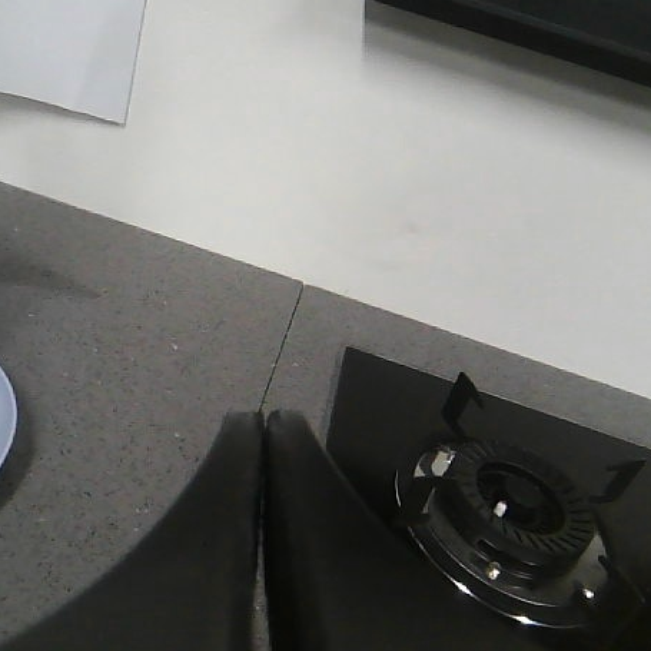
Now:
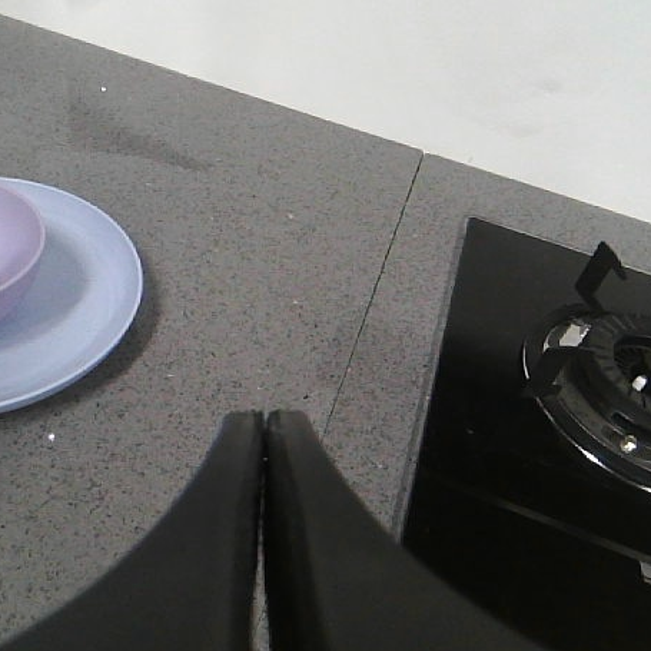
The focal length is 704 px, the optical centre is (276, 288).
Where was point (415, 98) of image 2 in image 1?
[294, 234]
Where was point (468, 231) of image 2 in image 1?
[344, 359]
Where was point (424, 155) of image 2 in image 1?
[304, 286]
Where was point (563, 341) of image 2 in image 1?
[433, 466]
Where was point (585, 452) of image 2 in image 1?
[454, 581]
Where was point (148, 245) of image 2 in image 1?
[26, 379]
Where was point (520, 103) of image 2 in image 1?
[387, 242]
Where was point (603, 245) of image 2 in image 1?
[462, 375]
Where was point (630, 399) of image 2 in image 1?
[492, 526]
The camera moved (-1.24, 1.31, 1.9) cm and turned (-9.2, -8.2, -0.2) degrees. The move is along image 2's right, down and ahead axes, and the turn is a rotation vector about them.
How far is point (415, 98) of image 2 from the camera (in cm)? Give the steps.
Same point in image 1: (294, 234)
Lens distortion: small
Without the rotation = (294, 234) rotated by (9.2, 8.2, 0.2) degrees = (398, 116)
Shift in y = 116 - 98 = 18 px
Pixels from centre = 116 - 288 = -172 px
Depth = (focal length * move down - pixels from centre * move ahead) / shift = (704 * 1.31 - (-172) * 1.9) / 18 = (922.24 - (-326.8)) / 18 = 1249.04 / 18 = 69.4 cm
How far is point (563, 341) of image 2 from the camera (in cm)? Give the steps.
Same point in image 1: (433, 466)
Lens distortion: small
Without the rotation = (433, 466) rotated by (9.2, 8.2, 0.2) degrees = (537, 355)
Shift in x = 537 - 563 = -26 px
Pixels from centre = 537 - 276 = 261 px
Depth = (focal length * move right - pixels from centre * move ahead) / shift = (704 * (-1.24) - 261 * 1.9) / (-26) = (-872.96 - 495.9) / (-26) = -1368.86 / (-26) = 52.6 cm
